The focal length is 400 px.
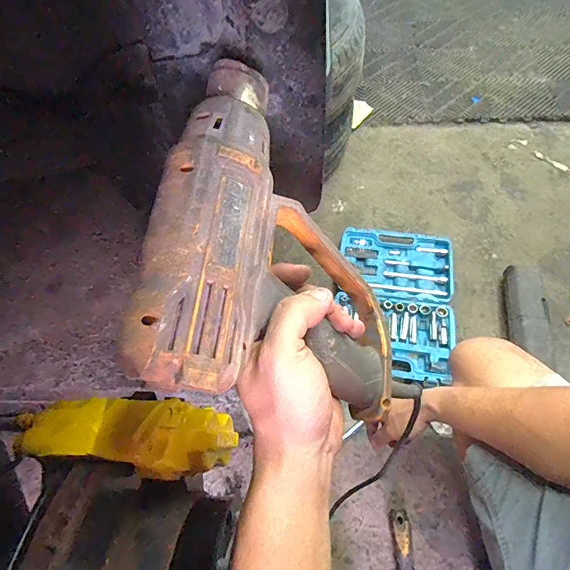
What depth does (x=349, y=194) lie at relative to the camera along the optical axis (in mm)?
1144

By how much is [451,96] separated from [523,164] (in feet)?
1.131

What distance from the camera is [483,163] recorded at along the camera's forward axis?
1168 millimetres

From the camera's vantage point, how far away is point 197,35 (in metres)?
0.363

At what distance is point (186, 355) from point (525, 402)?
449mm

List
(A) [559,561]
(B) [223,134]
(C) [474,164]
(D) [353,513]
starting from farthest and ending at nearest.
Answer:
(C) [474,164] > (D) [353,513] > (A) [559,561] > (B) [223,134]

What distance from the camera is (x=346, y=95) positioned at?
0.960 metres

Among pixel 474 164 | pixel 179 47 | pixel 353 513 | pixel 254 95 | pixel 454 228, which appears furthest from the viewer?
pixel 474 164

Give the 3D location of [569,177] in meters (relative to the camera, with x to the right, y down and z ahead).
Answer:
(0.811, -0.305, 1.128)

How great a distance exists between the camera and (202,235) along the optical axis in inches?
8.49

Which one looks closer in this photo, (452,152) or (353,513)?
(353,513)

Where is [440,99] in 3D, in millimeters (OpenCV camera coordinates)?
(513, -612, 1308)

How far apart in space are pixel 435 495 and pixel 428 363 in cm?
25.5

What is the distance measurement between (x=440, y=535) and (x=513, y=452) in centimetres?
33.3

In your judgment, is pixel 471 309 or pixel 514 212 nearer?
pixel 471 309

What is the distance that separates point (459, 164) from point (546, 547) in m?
1.020

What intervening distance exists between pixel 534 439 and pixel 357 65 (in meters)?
0.836

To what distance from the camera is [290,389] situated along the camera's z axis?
225mm

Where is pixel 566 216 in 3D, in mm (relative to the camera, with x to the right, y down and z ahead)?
(744, -182, 1048)

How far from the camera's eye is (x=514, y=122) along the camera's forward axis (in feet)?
4.049

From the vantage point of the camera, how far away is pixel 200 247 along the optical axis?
0.213 m

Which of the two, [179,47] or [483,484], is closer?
[179,47]

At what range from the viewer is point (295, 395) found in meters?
0.226
